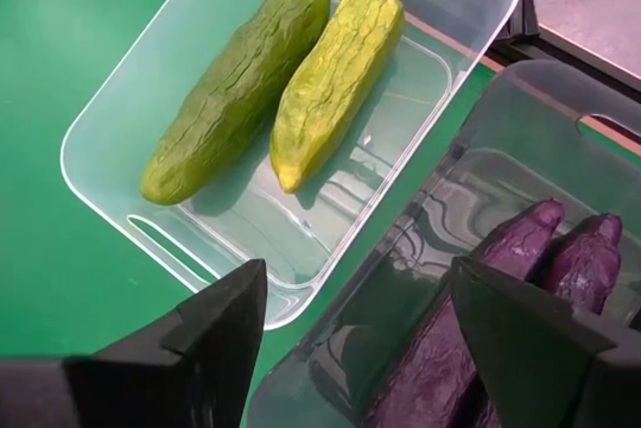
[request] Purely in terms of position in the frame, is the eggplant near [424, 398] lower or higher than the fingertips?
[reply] In the frame, the eggplant near [424, 398] appears lower than the fingertips.
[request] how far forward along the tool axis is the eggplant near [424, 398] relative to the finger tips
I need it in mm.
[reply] 35 millimeters from the fingertips.
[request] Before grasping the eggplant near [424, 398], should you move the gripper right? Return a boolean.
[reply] True
